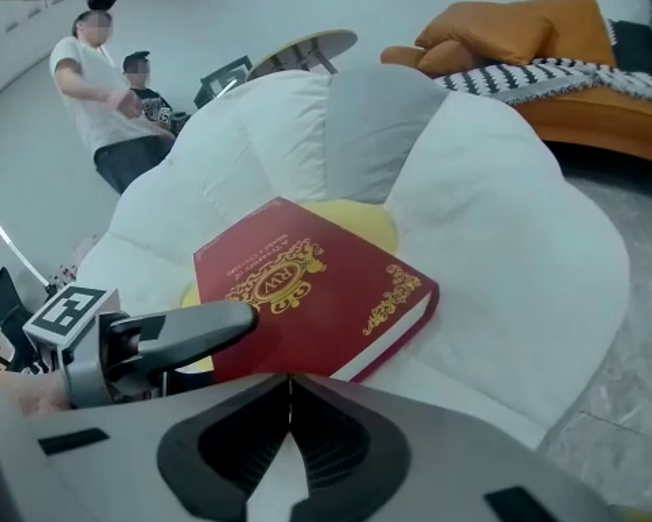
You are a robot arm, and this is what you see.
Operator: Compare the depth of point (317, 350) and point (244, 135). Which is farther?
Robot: Point (244, 135)
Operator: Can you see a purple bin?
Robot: No
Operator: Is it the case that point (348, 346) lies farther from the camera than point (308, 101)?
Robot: No
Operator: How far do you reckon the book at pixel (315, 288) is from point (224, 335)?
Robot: Approximately 7.5 centimetres
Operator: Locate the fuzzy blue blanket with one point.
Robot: I don't see the fuzzy blue blanket anywhere in the frame.
